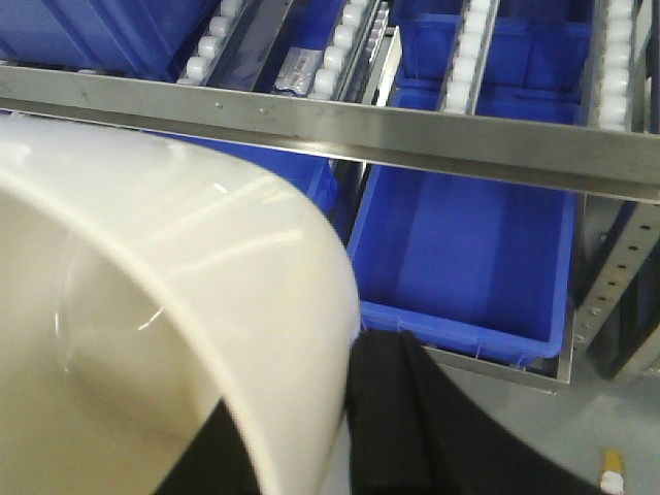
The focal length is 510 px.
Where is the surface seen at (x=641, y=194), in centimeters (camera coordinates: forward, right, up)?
(47.2, 28.7, 3.2)

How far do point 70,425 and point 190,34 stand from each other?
0.552 meters

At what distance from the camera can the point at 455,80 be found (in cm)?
53.5

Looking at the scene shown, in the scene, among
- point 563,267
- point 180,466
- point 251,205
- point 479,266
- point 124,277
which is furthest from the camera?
point 479,266

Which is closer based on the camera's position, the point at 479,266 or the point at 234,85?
the point at 234,85

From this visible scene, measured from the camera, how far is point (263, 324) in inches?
3.27

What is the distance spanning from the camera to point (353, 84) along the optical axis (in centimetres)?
59.9

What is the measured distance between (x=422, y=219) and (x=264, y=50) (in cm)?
55.7

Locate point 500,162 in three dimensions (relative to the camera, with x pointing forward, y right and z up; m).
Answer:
(0.497, 0.166, 0.065)

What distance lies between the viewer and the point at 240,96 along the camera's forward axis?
517 millimetres

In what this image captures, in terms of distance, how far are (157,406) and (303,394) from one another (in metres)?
0.091

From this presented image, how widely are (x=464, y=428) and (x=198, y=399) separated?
0.336ft

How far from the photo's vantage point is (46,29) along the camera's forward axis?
0.524 metres

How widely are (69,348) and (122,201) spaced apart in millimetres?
102

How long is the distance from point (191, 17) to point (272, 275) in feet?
1.964

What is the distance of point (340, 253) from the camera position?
0.121 meters

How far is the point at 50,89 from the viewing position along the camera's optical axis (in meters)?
0.594

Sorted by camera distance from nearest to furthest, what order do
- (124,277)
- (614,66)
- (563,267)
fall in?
(124,277)
(614,66)
(563,267)

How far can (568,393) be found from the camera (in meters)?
1.087

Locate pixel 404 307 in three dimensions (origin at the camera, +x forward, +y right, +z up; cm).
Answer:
(99.1, 14.7, -15.2)

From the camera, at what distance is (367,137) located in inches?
20.46

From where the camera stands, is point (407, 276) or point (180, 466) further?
point (407, 276)

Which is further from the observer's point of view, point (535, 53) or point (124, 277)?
point (535, 53)
